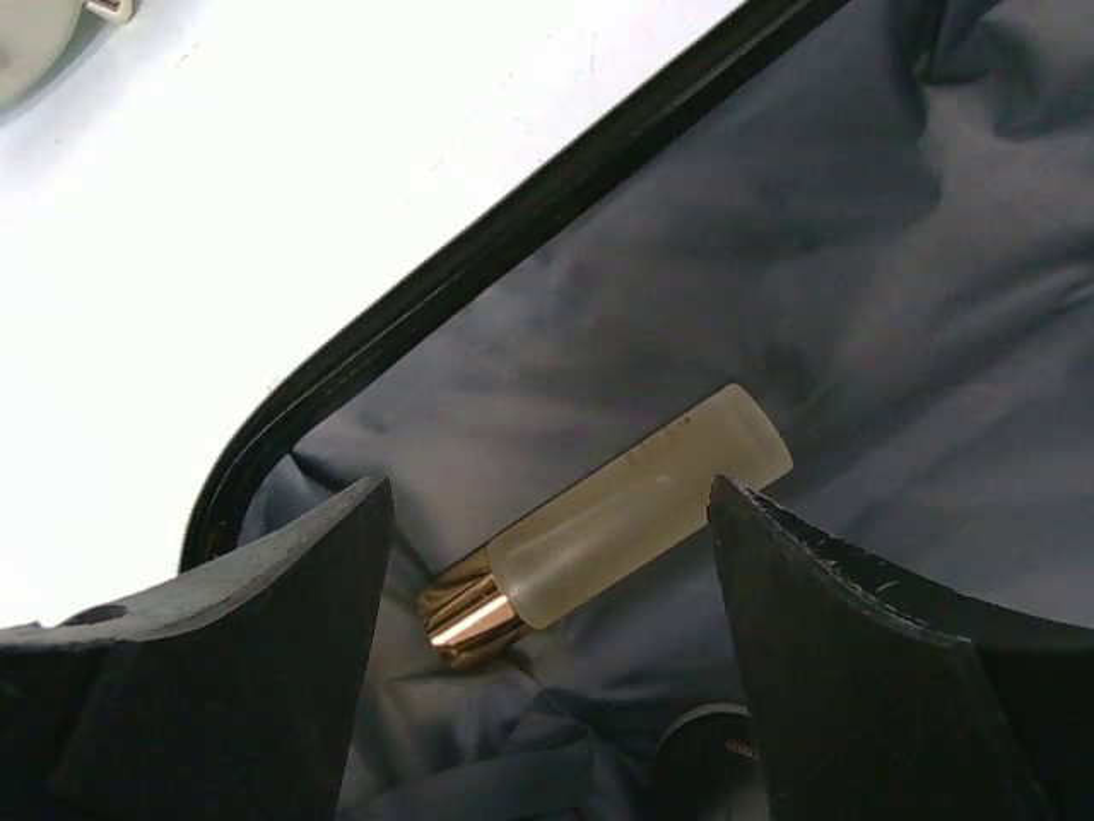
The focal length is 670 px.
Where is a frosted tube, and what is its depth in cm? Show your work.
Position in the image: (633, 503)
Edge pixels: (430, 639), (769, 421)
Apparent size = sqrt((769 - 430)^2 + (639 - 421)^2) = 403 px
Real size: about 16.5 cm
Distance from the camera = focal length * real size / apparent size = 670 * 16.5 / 403 = 27.4 cm
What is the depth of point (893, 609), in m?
0.077
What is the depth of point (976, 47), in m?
0.253
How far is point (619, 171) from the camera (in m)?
0.225
